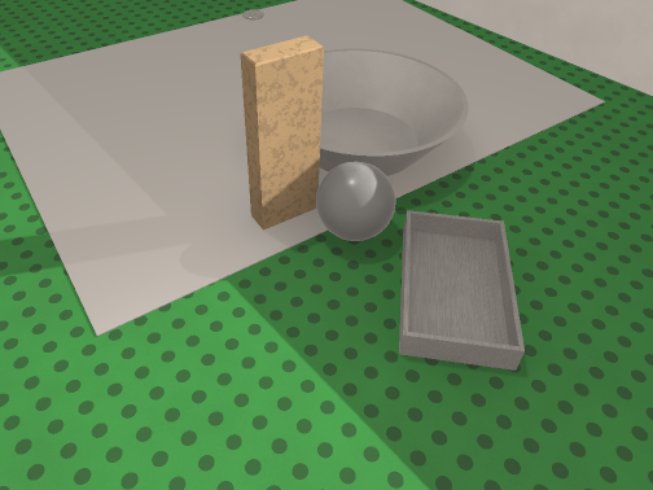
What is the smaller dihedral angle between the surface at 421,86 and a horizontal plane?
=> approximately 55°
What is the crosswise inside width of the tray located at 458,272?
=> approximately 4.8 cm
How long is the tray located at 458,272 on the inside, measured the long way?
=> approximately 7.9 cm
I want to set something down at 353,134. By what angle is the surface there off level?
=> approximately 0°
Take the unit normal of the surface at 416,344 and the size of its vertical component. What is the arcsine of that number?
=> approximately 1°
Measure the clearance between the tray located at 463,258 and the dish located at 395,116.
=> approximately 3.1 cm
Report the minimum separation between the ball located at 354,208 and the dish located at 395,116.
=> approximately 0.5 cm
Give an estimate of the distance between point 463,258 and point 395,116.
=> approximately 14.0 cm
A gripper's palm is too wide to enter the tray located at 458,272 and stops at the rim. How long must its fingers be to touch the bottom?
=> approximately 1.2 cm
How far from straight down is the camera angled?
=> approximately 45°
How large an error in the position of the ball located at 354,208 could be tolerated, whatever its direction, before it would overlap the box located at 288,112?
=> approximately 0.5 cm
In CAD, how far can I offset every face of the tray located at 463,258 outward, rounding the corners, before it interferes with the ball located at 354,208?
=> approximately 0.8 cm
